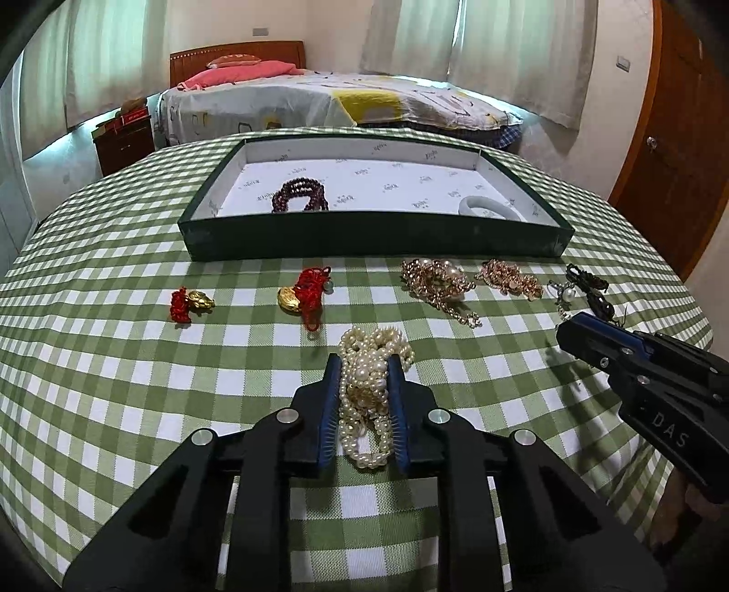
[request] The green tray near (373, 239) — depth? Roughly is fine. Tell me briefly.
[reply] 19 cm, roughly.
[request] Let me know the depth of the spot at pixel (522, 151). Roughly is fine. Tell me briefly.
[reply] Roughly 141 cm.
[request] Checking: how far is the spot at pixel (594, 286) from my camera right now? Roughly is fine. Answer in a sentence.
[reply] It's roughly 20 cm from the lens.
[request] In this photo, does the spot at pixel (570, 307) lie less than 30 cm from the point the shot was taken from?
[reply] yep
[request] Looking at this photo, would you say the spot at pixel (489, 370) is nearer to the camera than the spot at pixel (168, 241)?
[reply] yep
